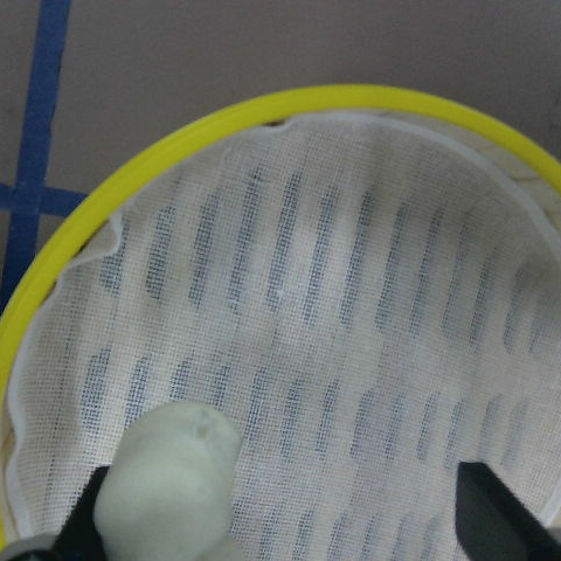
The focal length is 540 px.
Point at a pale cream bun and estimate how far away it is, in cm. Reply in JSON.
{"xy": [170, 479], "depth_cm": 12.2}
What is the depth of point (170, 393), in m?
0.19
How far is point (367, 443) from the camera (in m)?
0.21
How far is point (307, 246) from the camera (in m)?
0.20
